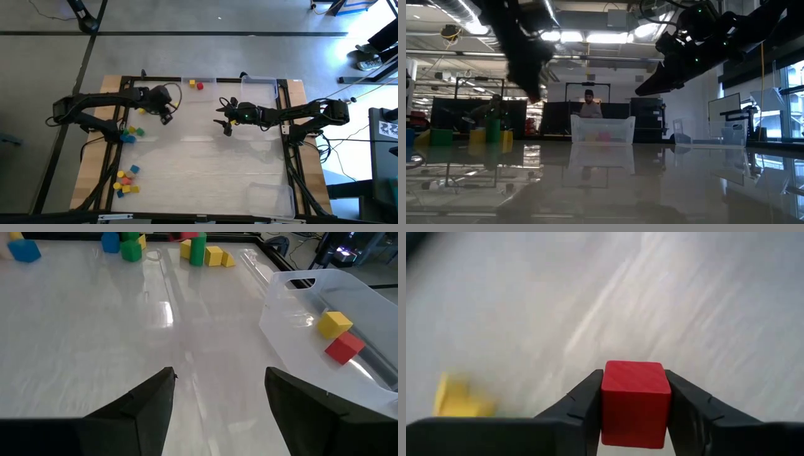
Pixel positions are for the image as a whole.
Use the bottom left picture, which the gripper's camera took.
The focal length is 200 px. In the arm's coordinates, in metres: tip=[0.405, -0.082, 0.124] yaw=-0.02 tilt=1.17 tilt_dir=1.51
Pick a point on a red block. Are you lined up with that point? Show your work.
Red block: pixel (344, 348)
Going straight down, the gripper lands at: (195, 455)
Gap right in the image ≈ 0.201 m
Gap up in the image ≈ 0.130 m
Image right, in the arm's axes = (cos(yaw), sin(yaw)) = (cos(-0.02), sin(-0.02)) = (1.000, -0.020)
Image up, in the arm's axes = (-sin(yaw), cos(yaw)) = (0.020, 1.000)
Move = gap right * image right + gap up * image up = 0.201 * (1.000, -0.020) + 0.130 * (0.020, 1.000) = (0.204, 0.126) m
Goal = tip + move = (0.405, -0.082) + (0.204, 0.126) = (0.609, 0.044) m
Distance to move = sqrt(0.204^2 + 0.126^2) = 0.240 m
Lined up (within 0.02 m)? 0.240 >= 0.02, so no
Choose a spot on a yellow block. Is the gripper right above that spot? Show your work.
Yellow block: pixel (336, 323)
Going straight down, the gripper lands at: (195, 455)
Gap right in the image ≈ 0.208 m
Gap up in the image ≈ 0.175 m
Image right, in the arm's axes = (cos(yaw), sin(yaw)) = (cos(-0.02), sin(-0.02)) = (1.000, -0.020)
Image up, in the arm's axes = (-sin(yaw), cos(yaw)) = (0.020, 1.000)
Move = gap right * image right + gap up * image up = 0.208 * (1.000, -0.020) + 0.175 * (0.020, 1.000) = (0.211, 0.171) m
Goal = tip + move = (0.405, -0.082) + (0.211, 0.171) = (0.616, 0.089) m
Distance to move = sqrt(0.211^2 + 0.171^2) = 0.272 m
Lined up (within 0.02 m)? 0.272 >= 0.02, so no
